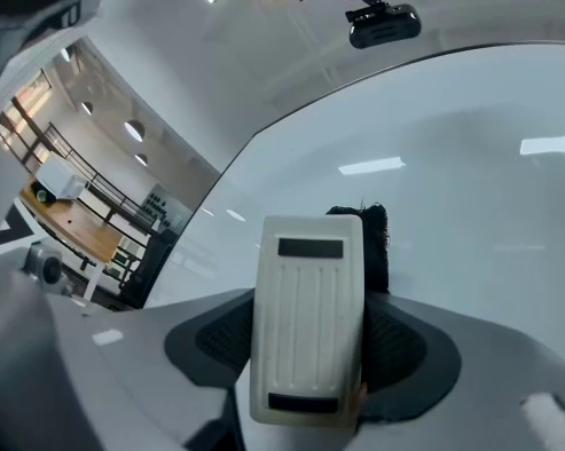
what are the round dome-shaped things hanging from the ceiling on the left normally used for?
they're used to light up the room.

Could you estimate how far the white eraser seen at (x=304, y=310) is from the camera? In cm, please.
7.3

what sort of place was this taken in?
it's an indoor room with white walls, a wooden table and dark railings in the background.

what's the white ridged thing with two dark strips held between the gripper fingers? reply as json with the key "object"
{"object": "whiteboard eraser"}

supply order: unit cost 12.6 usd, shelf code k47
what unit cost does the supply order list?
the unit cost listed is 12.6 usd.

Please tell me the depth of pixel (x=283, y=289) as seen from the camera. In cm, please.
7.8

